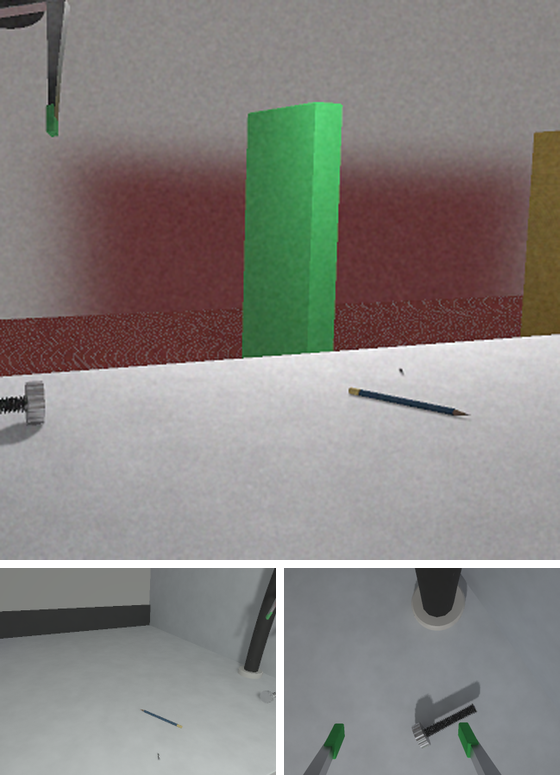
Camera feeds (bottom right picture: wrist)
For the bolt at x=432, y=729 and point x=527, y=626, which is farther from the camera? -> the bolt at x=432, y=729
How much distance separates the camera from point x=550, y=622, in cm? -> 26.2 cm
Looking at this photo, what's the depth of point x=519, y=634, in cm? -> 35.0 cm
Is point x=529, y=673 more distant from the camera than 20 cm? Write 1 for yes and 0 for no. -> 1
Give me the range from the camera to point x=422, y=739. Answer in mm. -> 366 mm
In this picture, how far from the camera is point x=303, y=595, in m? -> 0.432 m
